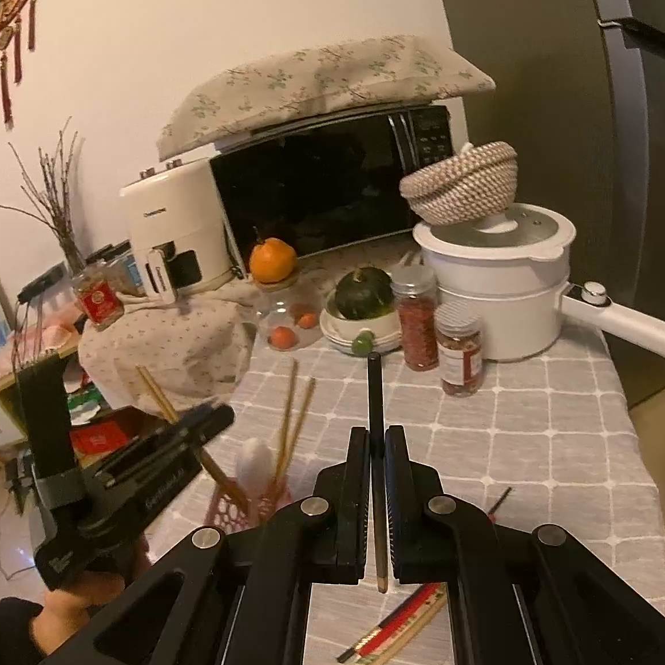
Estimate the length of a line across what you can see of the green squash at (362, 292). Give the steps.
True size ≈ 8.4 cm
Edge pixels: (360, 268), (366, 319)
Apparent size = √((366 − 360)² + (319 − 268)²) = 51 px
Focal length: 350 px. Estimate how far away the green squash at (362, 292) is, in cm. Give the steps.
Depth = focal length × true size ÷ apparent size = 350 × 8.4 ÷ 51 = 57.6 cm
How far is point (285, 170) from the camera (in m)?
0.55
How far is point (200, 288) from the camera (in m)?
0.68
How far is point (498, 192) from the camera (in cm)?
40.6
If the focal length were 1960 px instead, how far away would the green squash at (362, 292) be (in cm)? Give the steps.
Depth = focal length × true size ÷ apparent size = 1960 × 8.4 ÷ 51 = 322.8 cm
